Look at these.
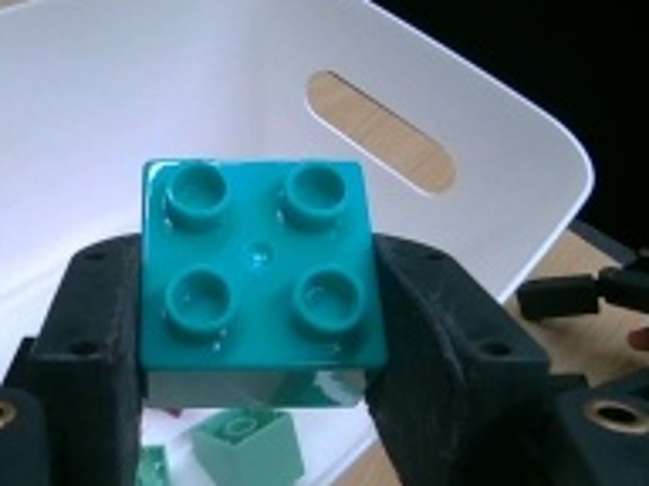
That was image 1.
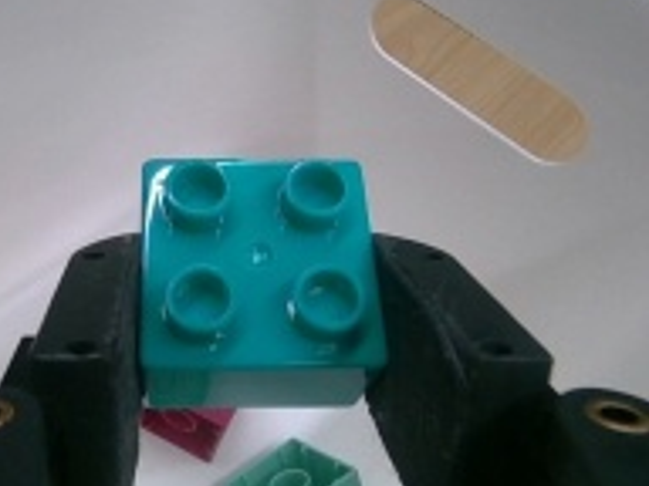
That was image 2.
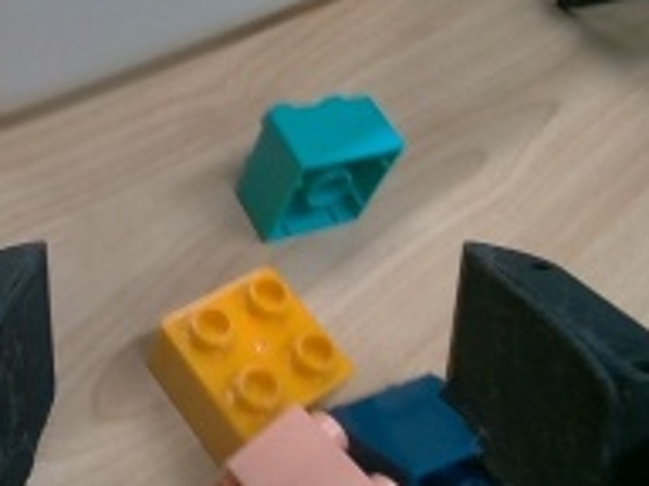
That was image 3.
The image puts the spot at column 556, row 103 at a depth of 28.7 cm.
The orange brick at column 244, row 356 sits 15.4 cm from the camera.
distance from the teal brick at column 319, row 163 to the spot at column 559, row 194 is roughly 10.9 cm
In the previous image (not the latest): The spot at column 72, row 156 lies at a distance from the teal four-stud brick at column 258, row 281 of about 17.3 cm.
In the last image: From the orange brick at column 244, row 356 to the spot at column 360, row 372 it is 4.2 cm.
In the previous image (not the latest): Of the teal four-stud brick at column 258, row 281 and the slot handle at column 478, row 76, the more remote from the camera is the slot handle.
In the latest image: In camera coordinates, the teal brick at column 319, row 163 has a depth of 17.8 cm.
